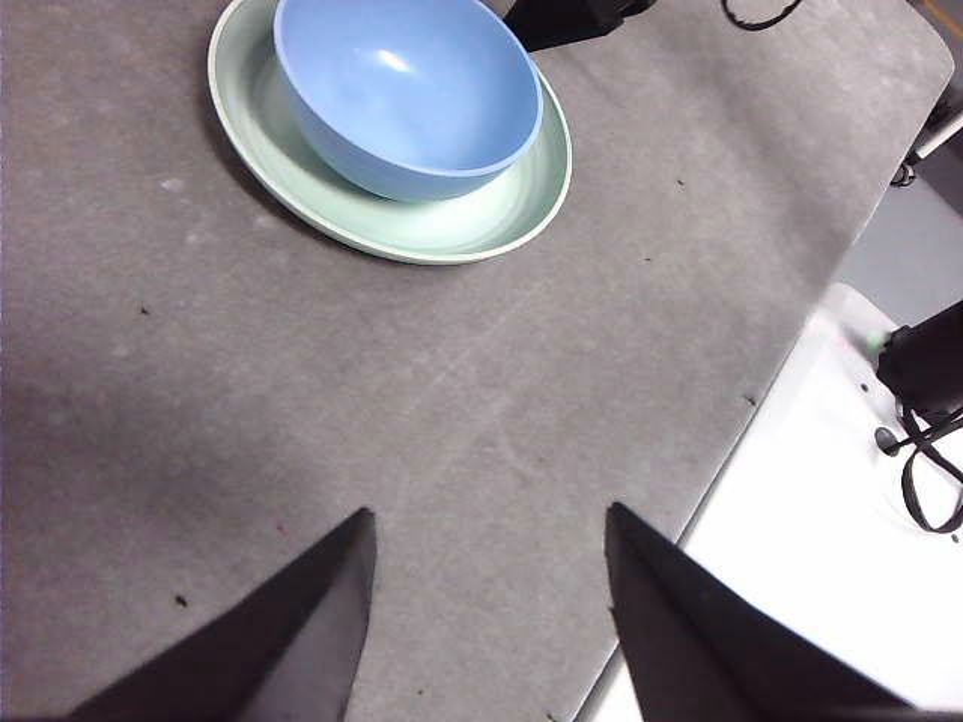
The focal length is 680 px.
Does the blue bowl near [416, 94] need to move down or up in the image so that it reaches the green plate near [500, 217]?

Down

Determine whether the gripper lies to the right or left of the blue bowl near [416, 94] in image coordinates.

Right

